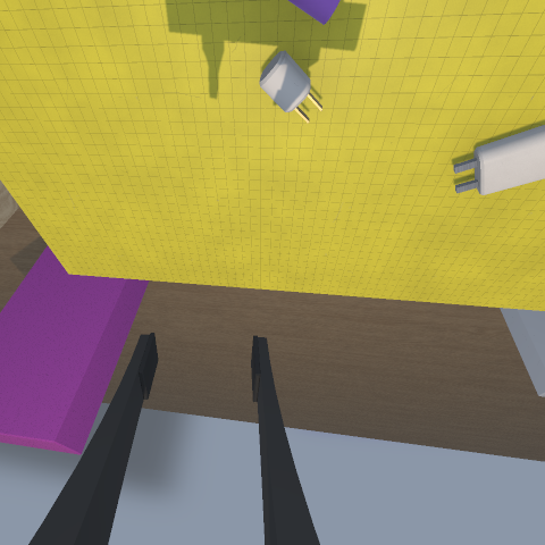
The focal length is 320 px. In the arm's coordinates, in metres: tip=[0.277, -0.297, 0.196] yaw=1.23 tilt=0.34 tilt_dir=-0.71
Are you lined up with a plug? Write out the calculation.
Plug: at (510, 161)
Spot straight below the gripper: (254, 118)
Gap right in the picture: about 0.201 m
Gap up in the picture: about -0.003 m
Picture right, in the arm's axes = (cos(yaw), sin(yaw)) = (cos(1.23), sin(1.23)) = (0.334, 0.942)
Picture up, in the arm's axes = (-sin(yaw), cos(yaw)) = (-0.942, 0.334)
Move = gap right * picture right + gap up * picture up = 0.201 * (0.334, 0.942) + (-0.003) * (-0.942, 0.334) = (0.070, 0.188) m
Goal = tip + move = (0.277, -0.297) + (0.070, 0.188) = (0.347, -0.109) m
Distance to move = sqrt(0.070^2 + 0.188^2) = 0.201 m
Lined up (within 0.02 m)? 0.201 >= 0.02, so no
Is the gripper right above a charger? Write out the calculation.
Charger: at (287, 84)
Spot straight below the gripper: (254, 118)
Gap right in the picture: about 0.022 m
Gap up in the picture: about 0.039 m
Picture right, in the arm's axes = (cos(yaw), sin(yaw)) = (cos(1.23), sin(1.23)) = (0.334, 0.942)
Picture up, in the arm's axes = (-sin(yaw), cos(yaw)) = (-0.942, 0.334)
Move = gap right * picture right + gap up * picture up = 0.022 * (0.334, 0.942) + 0.039 * (-0.942, 0.334) = (-0.029, 0.034) m
Goal = tip + move = (0.277, -0.297) + (-0.029, 0.034) = (0.248, -0.263) m
Distance to move = sqrt((-0.029)^2 + 0.034^2) = 0.045 m
Lined up (within 0.02 m)? 0.045 >= 0.02, so no
